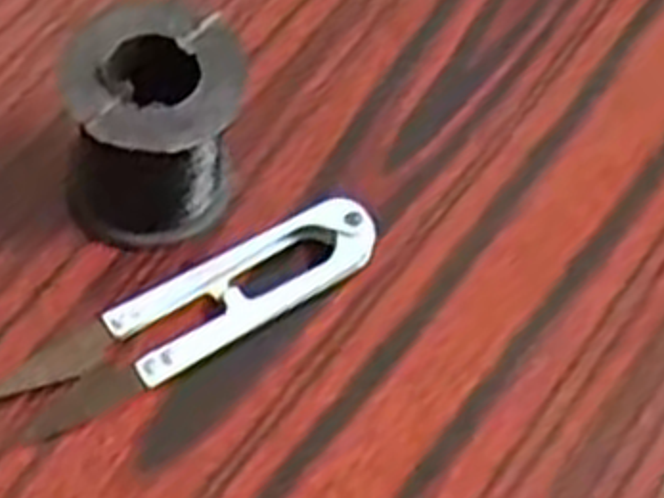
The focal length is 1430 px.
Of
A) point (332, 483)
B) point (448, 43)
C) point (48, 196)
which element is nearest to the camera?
point (332, 483)

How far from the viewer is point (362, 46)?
401 millimetres

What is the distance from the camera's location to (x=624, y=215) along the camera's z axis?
376 millimetres

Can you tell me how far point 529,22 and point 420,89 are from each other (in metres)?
0.042

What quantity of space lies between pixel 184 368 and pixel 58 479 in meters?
0.039

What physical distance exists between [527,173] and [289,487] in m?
0.110

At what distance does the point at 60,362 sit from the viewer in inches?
13.33

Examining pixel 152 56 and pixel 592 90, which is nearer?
pixel 152 56

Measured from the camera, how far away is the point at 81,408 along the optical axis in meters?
0.333

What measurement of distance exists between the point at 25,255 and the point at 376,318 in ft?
0.291

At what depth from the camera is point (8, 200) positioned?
366 mm

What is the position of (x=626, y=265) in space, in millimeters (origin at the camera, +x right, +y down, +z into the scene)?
(75, 4, 368)

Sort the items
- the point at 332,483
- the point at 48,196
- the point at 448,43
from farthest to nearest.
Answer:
the point at 448,43
the point at 48,196
the point at 332,483

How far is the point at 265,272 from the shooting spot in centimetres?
35.5

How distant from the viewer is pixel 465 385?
34.6 cm

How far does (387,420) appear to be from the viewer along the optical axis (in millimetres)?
339

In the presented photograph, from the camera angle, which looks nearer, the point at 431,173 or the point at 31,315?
the point at 31,315

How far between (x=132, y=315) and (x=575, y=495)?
0.113 meters

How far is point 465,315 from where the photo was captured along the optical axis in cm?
35.7

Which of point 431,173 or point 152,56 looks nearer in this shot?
point 152,56

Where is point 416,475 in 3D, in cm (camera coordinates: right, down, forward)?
(2.0, 5.3, 33.2)

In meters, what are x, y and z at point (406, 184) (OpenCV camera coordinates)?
(0.020, -0.017, 0.376)
